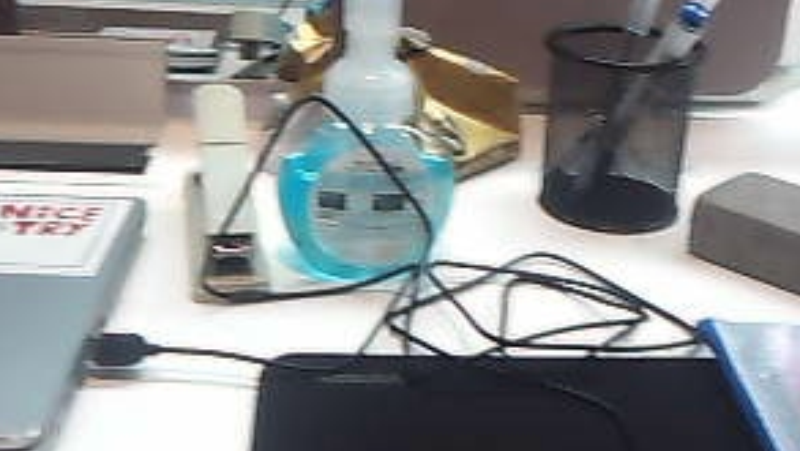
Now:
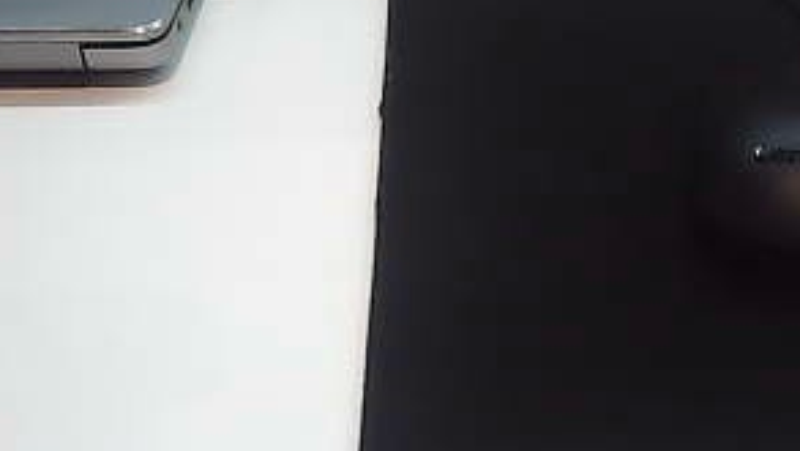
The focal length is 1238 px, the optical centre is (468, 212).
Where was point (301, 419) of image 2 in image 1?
out of view
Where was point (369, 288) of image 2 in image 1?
out of view
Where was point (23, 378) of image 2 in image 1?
out of view
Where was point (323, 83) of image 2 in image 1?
out of view
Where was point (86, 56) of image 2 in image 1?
out of view
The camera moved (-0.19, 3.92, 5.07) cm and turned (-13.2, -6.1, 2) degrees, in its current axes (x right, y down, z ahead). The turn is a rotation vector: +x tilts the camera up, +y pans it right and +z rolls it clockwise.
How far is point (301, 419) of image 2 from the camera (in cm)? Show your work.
In image 1: out of view, so can't triangulate
Depth ≈ 29.0 cm
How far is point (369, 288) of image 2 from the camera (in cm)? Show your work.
In image 1: out of view, so can't triangulate
Depth ≈ 32.8 cm
